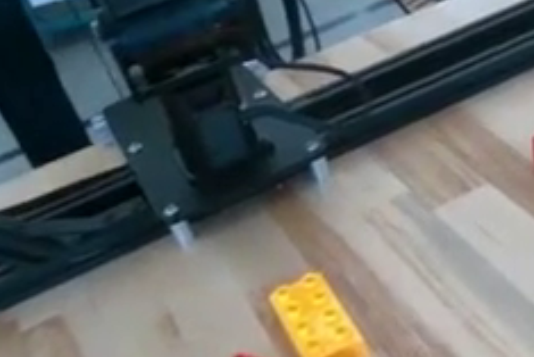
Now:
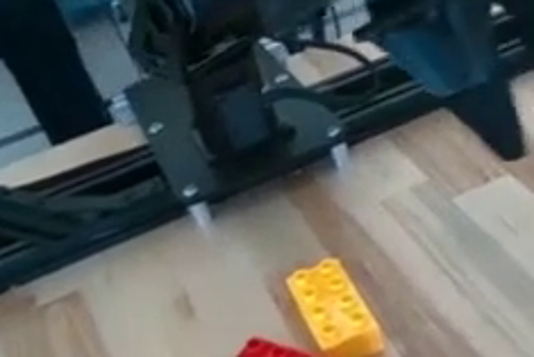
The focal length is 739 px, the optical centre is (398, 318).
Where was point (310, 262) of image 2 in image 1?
[292, 277]
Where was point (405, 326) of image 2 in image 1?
[390, 339]
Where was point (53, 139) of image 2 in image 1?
[33, 162]
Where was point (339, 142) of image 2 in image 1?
[319, 156]
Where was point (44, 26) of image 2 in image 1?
[21, 49]
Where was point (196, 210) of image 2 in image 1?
[177, 229]
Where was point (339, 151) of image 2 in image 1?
[319, 165]
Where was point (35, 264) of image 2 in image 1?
[17, 289]
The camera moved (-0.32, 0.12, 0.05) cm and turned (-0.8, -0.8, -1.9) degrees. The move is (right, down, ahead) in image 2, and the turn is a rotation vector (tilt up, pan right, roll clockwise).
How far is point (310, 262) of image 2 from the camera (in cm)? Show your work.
In image 1: (292, 277)
Lens distortion: small
Without the rotation = (292, 277) rotated by (0.8, 0.8, 1.9) degrees = (304, 263)
Parallax in x = 304 - 310 = -6 px, too small to triangulate
Depth ≈ 45.2 cm
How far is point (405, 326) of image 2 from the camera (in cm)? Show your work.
In image 1: (390, 339)
Lens distortion: small
Without the rotation = (390, 339) rotated by (0.8, 0.8, 1.9) degrees = (400, 329)
Parallax in x = 400 - 405 = -5 px, too small to triangulate
Depth ≈ 40.1 cm
